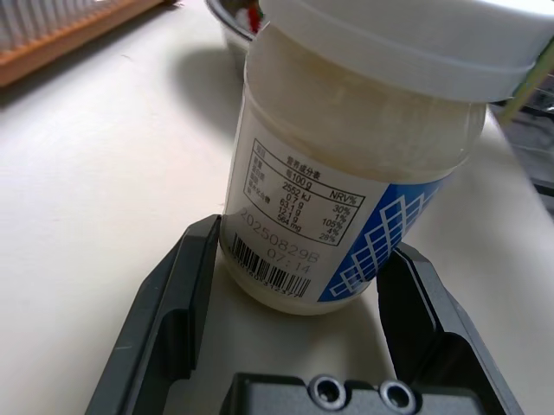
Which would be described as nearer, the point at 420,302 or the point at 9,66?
the point at 420,302

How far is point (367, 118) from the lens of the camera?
0.06 m

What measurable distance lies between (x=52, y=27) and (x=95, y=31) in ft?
0.10

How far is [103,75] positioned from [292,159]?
0.16 metres

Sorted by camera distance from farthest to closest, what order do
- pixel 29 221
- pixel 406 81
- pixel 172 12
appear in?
pixel 172 12 > pixel 29 221 > pixel 406 81

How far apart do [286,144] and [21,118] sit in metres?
0.14

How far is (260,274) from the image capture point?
0.292ft

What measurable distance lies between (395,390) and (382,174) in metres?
0.04

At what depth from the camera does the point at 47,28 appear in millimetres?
164

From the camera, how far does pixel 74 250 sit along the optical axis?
0.11 m

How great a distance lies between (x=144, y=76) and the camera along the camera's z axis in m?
0.19

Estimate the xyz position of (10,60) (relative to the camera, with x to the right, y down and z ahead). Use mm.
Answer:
(-116, -65, 147)

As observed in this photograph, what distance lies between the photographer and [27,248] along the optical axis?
104 mm

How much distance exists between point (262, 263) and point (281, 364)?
0.110 feet

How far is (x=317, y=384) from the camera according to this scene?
60 mm

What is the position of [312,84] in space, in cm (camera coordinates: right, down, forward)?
(0.6, -2.3, 6.1)

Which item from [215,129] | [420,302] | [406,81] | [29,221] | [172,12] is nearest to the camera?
[406,81]

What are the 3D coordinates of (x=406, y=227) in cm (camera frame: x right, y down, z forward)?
(3.0, 0.4, 7.8)

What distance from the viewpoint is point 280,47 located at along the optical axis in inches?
2.50

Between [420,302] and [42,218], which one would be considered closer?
[420,302]

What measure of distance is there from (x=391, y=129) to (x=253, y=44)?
3.4cm

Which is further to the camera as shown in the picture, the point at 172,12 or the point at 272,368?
the point at 172,12

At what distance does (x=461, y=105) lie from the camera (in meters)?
0.06
